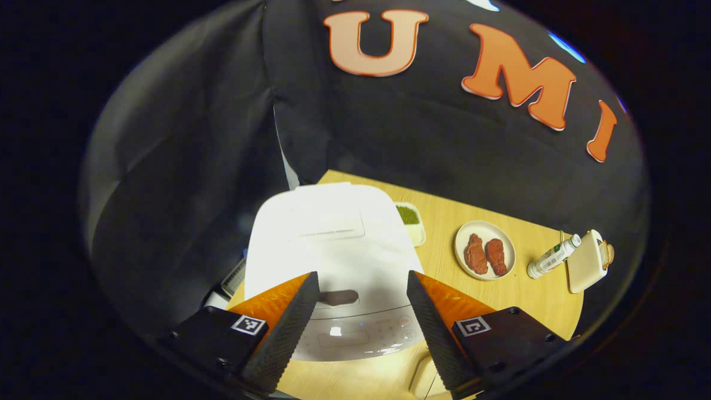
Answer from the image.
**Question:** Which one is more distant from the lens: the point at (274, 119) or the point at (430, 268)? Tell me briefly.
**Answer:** The point at (274, 119), I'd say.

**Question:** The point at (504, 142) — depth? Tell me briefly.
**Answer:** 396 millimeters.

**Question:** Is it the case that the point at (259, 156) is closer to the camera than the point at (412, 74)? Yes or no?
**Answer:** no

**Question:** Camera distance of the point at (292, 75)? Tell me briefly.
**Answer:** Estimated at 561 millimeters.

